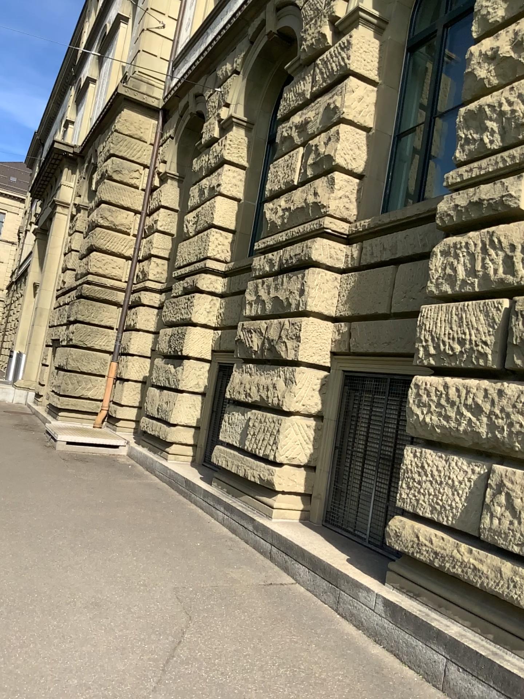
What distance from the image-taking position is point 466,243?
392cm

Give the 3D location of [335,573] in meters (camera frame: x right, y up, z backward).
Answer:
(0.56, -1.75, -4.39)

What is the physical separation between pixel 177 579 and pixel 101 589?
58cm

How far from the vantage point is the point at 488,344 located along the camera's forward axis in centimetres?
363

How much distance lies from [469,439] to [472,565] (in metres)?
0.74

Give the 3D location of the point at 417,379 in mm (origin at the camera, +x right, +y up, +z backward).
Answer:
(1094, -263, -4059)

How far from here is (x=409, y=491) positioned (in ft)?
13.1

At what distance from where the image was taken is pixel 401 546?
154 inches

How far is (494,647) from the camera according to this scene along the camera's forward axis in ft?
10.4

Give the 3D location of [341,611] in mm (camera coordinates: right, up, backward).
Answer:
(555, -1867, -4023)

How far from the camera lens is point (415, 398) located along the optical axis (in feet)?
13.4

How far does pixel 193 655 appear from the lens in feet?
10.6

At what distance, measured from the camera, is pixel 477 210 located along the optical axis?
400 centimetres

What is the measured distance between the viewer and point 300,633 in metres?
3.72

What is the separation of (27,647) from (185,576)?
1391mm

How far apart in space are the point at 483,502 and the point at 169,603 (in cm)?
210
